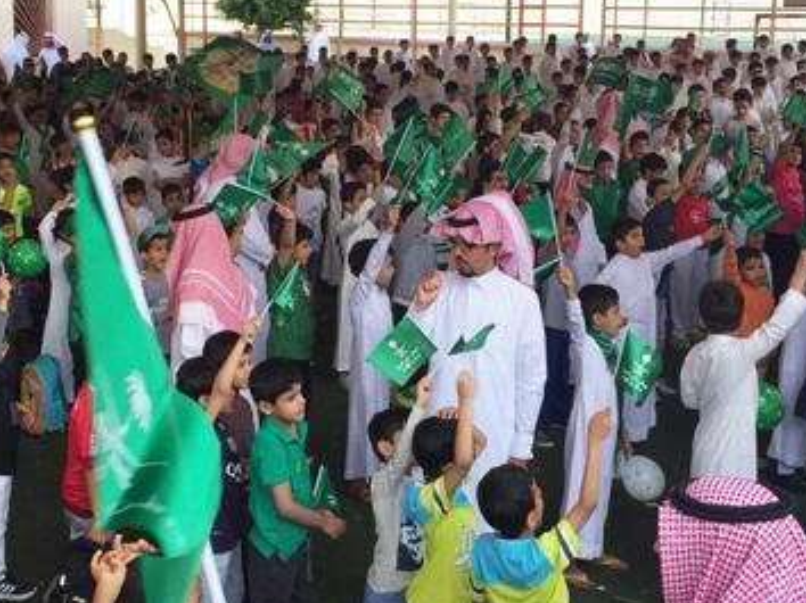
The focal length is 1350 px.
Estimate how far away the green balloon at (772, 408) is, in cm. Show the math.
Edge pixels: (771, 381), (767, 431)
Real span ≈ 20.1 cm
Span in the image = √((771 − 767)² + (431 − 381)²) = 50 px
Distance from the camera = focal length × real span / span in the image = 1350 × 20.1 / 50 = 542.7 cm
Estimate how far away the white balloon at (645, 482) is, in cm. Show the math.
Edge pixels: (642, 454), (642, 502)
Real span ≈ 20.4 cm
Span in the image = 502 − 454 = 48 px
Distance from the camera = focal length × real span / span in the image = 1350 × 20.4 / 48 = 573.7 cm
